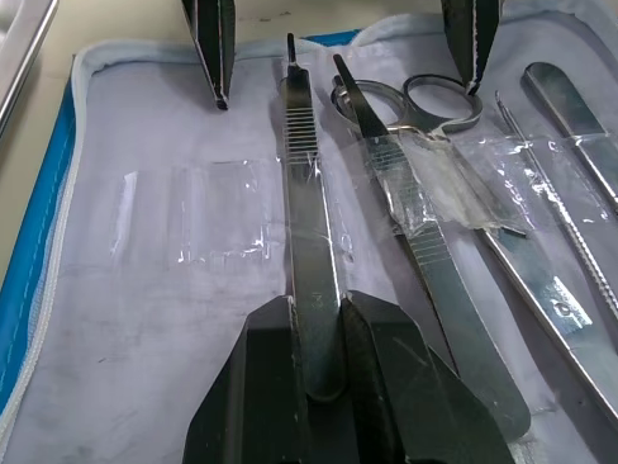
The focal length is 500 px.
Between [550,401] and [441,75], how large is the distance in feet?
0.342

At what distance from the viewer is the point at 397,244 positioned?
0.117 metres

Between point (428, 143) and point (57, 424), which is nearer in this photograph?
point (57, 424)

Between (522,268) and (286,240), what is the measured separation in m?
0.052

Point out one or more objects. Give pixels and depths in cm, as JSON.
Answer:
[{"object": "flat steel handle", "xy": [305, 211], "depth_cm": 12.1}]

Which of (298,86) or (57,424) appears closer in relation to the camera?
(57,424)

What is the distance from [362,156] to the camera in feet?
0.444

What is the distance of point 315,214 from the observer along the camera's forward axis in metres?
0.120

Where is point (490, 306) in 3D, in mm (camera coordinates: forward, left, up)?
(106, -38, -16)

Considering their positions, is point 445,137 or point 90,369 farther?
point 445,137

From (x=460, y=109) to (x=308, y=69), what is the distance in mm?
49

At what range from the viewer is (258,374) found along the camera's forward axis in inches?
2.69

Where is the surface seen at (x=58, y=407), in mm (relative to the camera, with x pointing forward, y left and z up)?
(91, 48, -34)

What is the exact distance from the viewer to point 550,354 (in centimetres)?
10.0

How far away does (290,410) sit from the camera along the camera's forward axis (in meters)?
0.062

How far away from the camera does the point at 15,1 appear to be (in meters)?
0.177

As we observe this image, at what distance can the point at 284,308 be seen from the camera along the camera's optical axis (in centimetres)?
9.1

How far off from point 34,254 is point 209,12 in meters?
0.088
